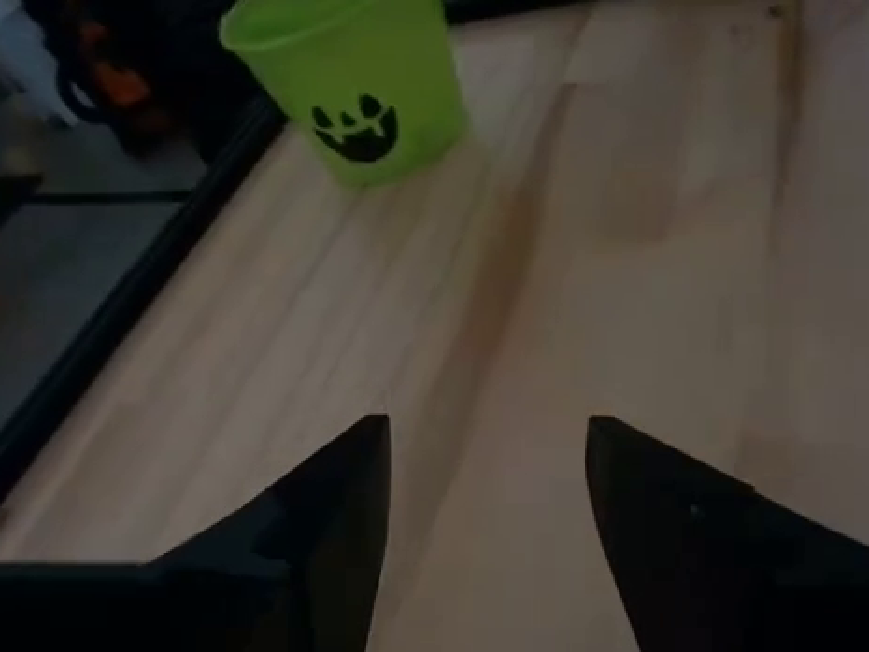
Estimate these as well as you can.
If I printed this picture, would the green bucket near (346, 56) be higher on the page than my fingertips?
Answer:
yes
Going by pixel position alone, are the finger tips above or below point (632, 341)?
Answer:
below
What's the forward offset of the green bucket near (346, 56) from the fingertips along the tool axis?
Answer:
28.6 cm
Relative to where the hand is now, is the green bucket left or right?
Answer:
left
